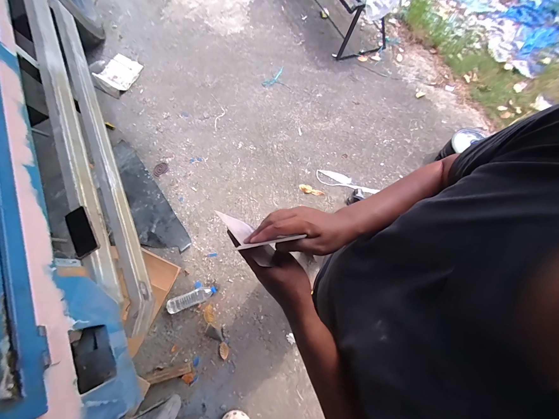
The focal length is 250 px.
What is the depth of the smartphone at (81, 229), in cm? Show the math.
Edge pixels: (72, 210), (89, 254)
Real span across the view ≈ 15.4 cm
Apparent span = √((89 - 72)² + (254 - 210)²) = 47 px
Depth = focal length · real span / apparent span = 250 · 15.4 / 47 = 81.9 cm
